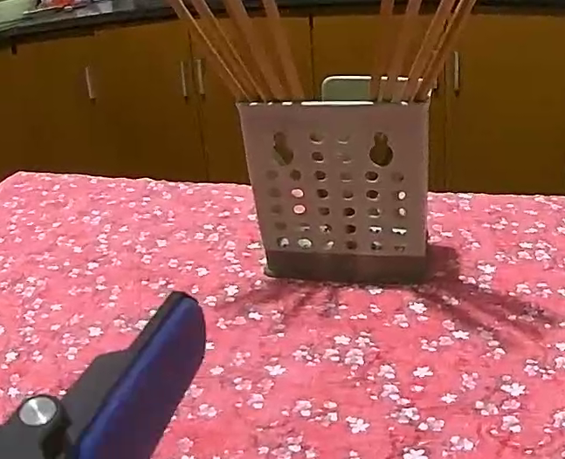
1. What's the distance from my viewpoint to the perforated metal utensil holder at (343,191)? No need to be exact. Tell me briefly.
About 37 cm.
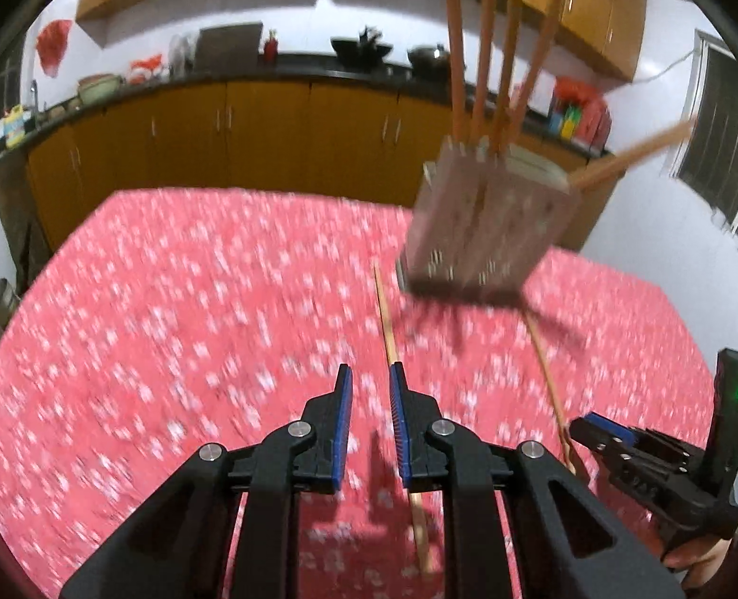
2. What's the distance from my viewpoint to the red floral tablecloth at (182,323)? No need to be exact. Tell me briefly.
About 20 cm.
